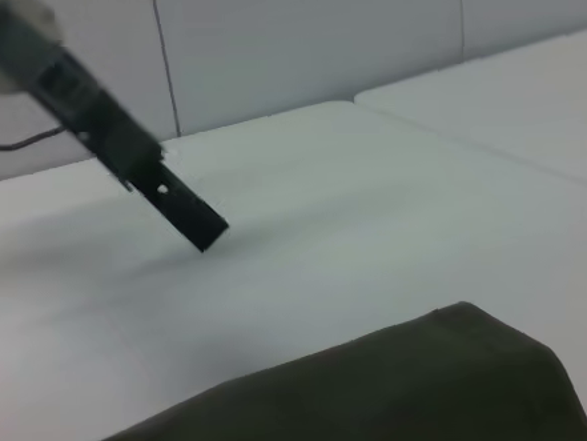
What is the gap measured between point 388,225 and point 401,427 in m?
0.255

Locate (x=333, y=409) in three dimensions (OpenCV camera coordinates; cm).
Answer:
(2.0, 9.4, 40.5)

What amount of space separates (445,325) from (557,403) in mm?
88

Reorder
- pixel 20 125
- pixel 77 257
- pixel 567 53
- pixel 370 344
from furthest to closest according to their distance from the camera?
pixel 567 53, pixel 20 125, pixel 77 257, pixel 370 344

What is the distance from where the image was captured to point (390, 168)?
2.426ft

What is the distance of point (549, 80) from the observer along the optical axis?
935 mm

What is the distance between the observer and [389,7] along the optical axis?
0.998 m

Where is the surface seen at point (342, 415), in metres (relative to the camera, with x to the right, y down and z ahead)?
(0.024, 0.095, 0.400)

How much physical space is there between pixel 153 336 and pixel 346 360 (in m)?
0.135

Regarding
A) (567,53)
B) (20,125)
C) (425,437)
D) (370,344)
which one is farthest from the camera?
(567,53)

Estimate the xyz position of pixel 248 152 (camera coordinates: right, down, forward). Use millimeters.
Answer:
(-47, -71, 839)

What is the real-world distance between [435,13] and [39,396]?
75.0cm

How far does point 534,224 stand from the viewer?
0.589 metres

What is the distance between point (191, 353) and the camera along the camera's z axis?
0.486 metres

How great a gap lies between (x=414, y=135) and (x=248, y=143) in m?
0.178

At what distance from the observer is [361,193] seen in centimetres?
69.3

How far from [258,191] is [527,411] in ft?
1.270

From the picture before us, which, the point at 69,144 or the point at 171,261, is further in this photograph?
the point at 69,144

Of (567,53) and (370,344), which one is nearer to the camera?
(370,344)

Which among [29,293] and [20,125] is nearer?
[29,293]

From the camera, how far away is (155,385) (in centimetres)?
45.8

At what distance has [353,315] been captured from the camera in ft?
1.650

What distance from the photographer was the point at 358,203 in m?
0.675
